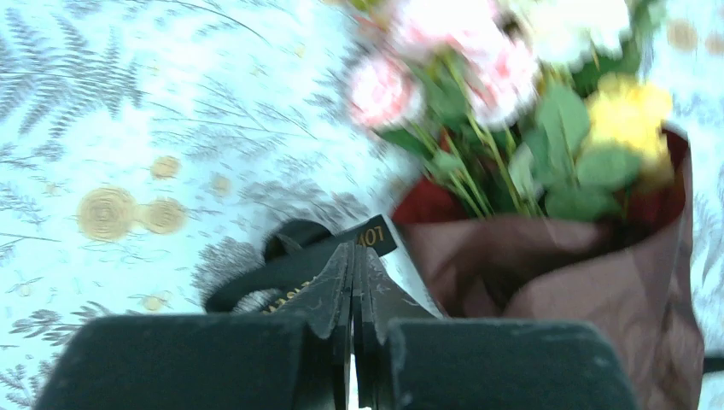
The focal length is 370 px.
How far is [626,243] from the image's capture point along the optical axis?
9.23 inches

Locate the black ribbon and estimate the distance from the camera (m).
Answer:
[256, 286], 0.274 m

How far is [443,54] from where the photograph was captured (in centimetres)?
24.2

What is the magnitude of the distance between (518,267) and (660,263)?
0.084 metres

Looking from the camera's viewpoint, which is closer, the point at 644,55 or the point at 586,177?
the point at 586,177

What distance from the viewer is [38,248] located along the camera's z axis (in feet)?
0.893

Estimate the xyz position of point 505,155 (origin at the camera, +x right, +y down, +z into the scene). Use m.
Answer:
(0.107, -0.041, 0.275)

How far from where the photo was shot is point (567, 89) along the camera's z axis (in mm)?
268

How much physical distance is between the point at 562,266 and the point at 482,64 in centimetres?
14.9

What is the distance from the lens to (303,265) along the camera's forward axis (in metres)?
0.271

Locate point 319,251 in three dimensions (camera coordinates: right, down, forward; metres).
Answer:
(-0.033, 0.031, 0.272)

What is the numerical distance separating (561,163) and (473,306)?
12.8 centimetres

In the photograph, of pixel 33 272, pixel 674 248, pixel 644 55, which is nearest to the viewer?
pixel 674 248

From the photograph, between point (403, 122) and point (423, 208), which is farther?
point (423, 208)

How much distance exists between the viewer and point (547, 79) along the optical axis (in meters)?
0.272

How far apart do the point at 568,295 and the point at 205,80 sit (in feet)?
1.029

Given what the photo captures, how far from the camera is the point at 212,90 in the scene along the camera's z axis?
298 millimetres

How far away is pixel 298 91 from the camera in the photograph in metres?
0.308
